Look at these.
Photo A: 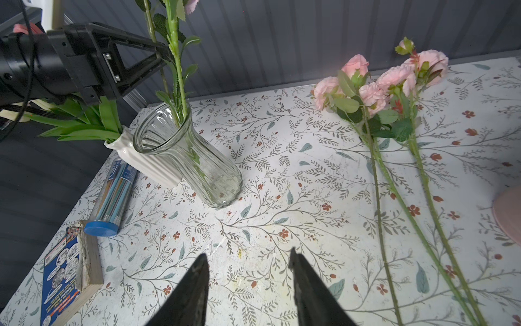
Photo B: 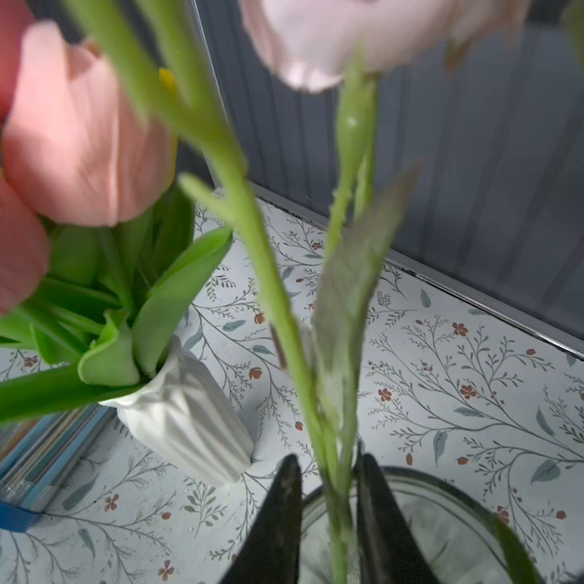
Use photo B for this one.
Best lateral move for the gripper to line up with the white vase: left.
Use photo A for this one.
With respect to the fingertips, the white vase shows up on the left side of the frame.
